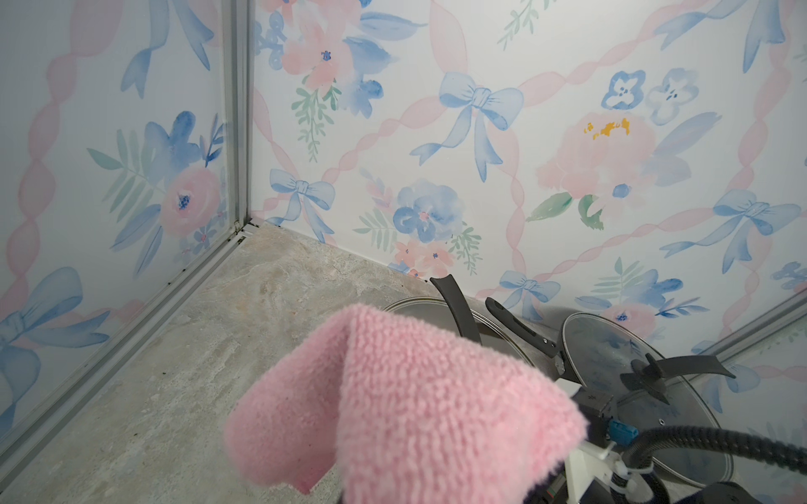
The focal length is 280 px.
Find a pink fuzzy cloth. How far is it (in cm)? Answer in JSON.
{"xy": [438, 422], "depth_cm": 5.4}
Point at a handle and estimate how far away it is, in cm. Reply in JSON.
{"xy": [500, 312], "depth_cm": 50.0}
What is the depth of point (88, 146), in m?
0.30
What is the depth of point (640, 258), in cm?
62.0
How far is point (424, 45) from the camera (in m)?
0.45
